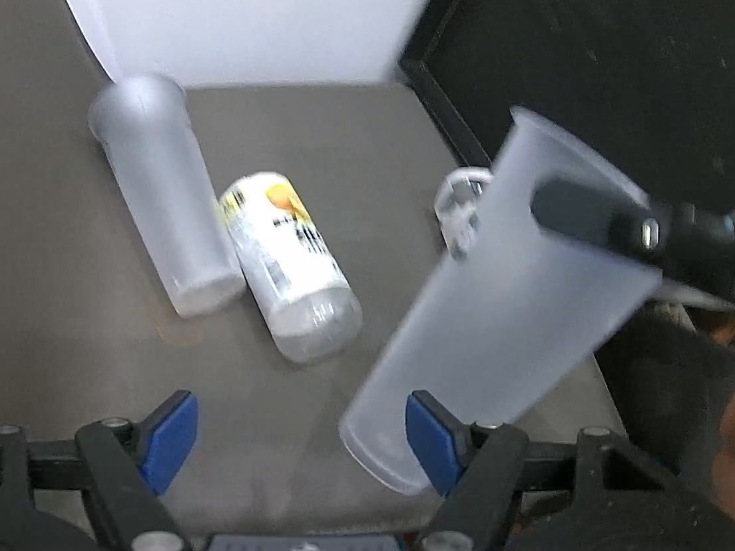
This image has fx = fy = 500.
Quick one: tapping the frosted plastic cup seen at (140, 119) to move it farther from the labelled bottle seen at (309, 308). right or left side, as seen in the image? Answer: Right.
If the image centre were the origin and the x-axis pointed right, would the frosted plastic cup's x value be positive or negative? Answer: Negative.
